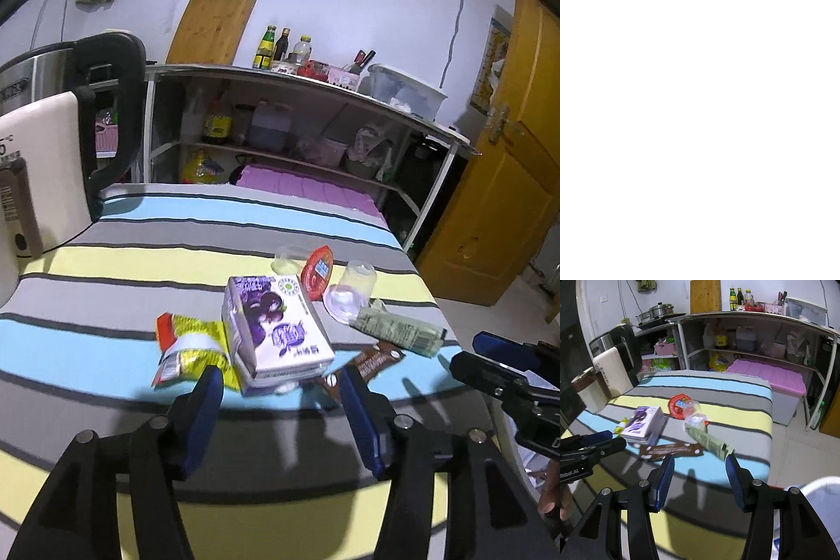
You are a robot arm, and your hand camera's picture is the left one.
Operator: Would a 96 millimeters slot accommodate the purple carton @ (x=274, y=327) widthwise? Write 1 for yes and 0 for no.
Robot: 1
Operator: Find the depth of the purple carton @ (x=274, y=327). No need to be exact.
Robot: From the lens, the purple carton @ (x=274, y=327) is about 0.15 meters away.
